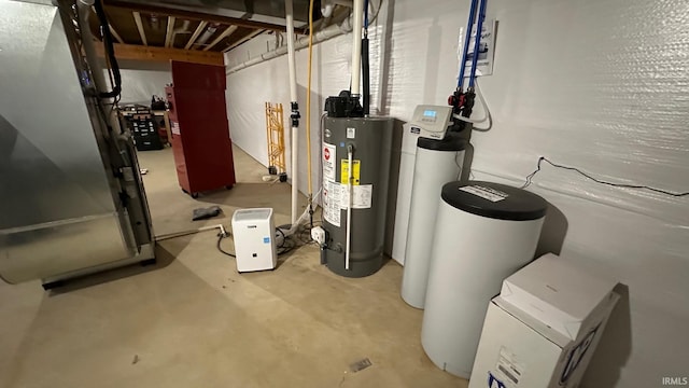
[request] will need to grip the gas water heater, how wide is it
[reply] 0.49 m
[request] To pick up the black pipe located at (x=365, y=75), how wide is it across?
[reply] 0.06 m
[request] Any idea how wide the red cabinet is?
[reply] 0.75 m
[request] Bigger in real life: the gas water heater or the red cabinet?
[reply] the red cabinet
